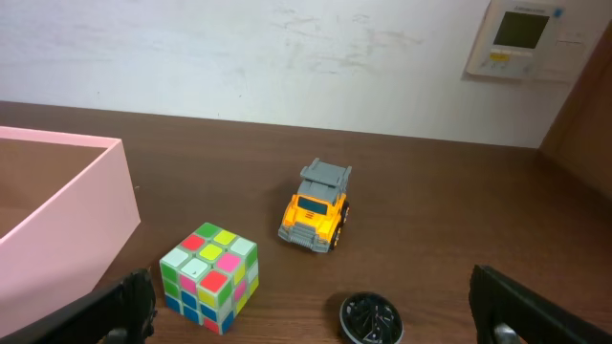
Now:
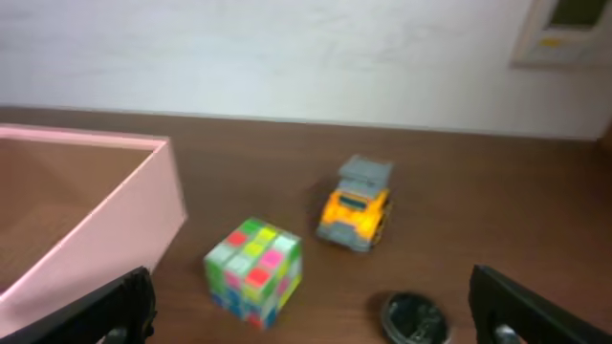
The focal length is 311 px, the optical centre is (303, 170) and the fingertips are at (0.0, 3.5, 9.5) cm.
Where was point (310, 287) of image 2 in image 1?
[269, 288]
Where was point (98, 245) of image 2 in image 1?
[38, 250]
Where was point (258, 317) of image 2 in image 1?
[215, 322]
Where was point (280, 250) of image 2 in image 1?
[238, 254]
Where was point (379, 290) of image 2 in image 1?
[337, 290]
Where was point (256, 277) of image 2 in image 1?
[213, 281]
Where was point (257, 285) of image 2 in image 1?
[214, 289]
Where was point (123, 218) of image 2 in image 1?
[70, 220]
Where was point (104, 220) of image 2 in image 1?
[47, 223]
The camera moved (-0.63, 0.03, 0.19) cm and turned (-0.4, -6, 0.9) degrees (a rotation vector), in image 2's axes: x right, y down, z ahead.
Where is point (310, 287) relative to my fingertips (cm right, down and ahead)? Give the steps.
Match in image 1: (269, 288)
Lens distortion: small
With the camera's turn undone = (269, 288) rotated by (0.4, 6, -0.9) degrees = (304, 285)
Disparity in x = 304 - 310 = -6 px, too small to triangulate
Estimated depth ≈ 29.4 cm
Right of the camera = (x - centre x) × depth / focal length = (310 - 303) × 29.4 / 311 = 0.7 cm
Down from the camera = (y - centre y) × depth / focal length = (287 - 170) × 29.4 / 311 = 11.1 cm
Offset = (right, down, depth) - fingertips = (0.7, 11.1, 29.4) - (0.0, 3.5, 9.5) = (0.7, 7.6, 19.9) cm
Would closing now pinch that exact spot? no
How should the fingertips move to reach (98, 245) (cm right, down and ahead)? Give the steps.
Match in image 1: (38, 250)
Lens distortion: small
With the camera's turn undone = (38, 250) rotated by (0.4, 6, -0.9) degrees = (91, 245)
Disparity in x = 91 - 98 = -7 px, too small to triangulate
Estimated depth ≈ 22.0 cm
Right of the camera ≈ -14.7 cm
Down from the camera ≈ 5.3 cm
Offset = (right, down, depth) - fingertips = (-14.7, 5.3, 22.0) - (0.0, 3.5, 9.5) = (-14.7, 1.8, 12.5) cm
Would closing now pinch that exact spot? no
